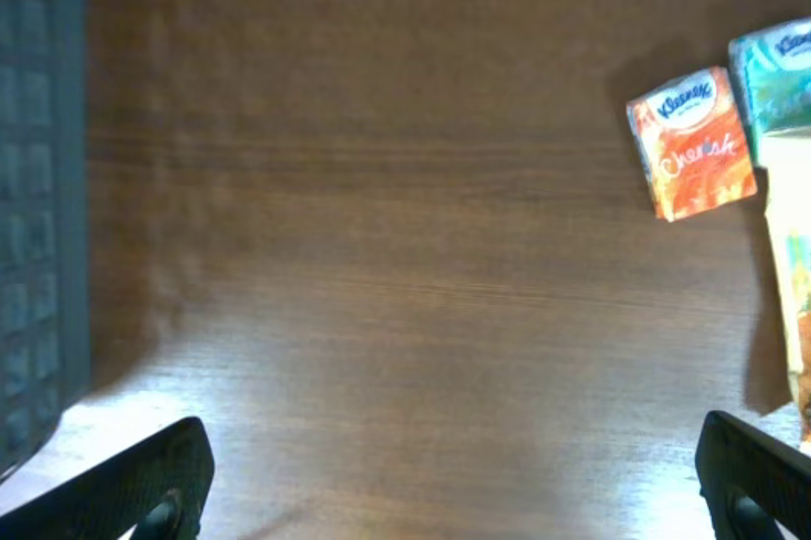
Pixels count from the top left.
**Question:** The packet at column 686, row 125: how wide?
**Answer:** About 0.056 meters

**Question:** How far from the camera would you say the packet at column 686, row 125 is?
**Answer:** About 0.279 meters

